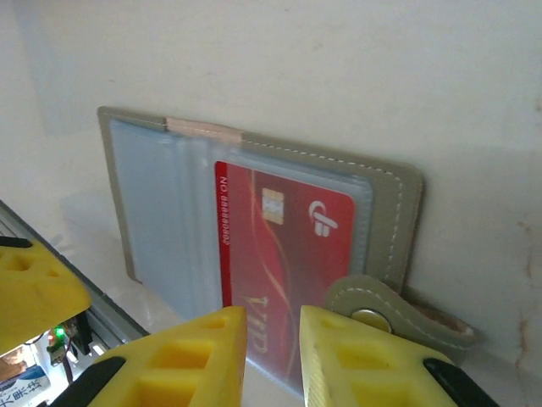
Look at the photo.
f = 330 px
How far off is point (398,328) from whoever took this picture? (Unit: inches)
3.2

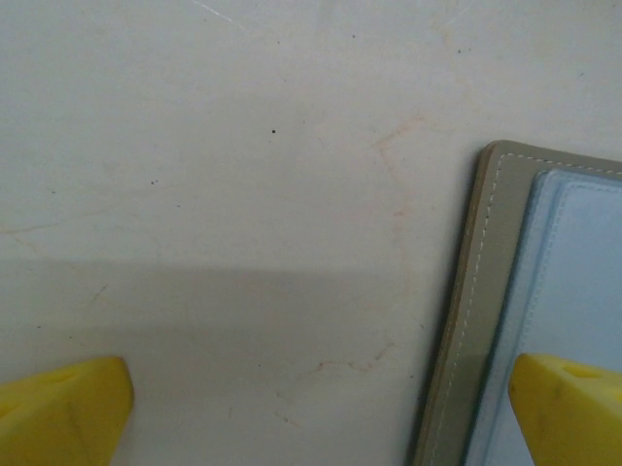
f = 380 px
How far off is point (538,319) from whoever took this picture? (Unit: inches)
4.2

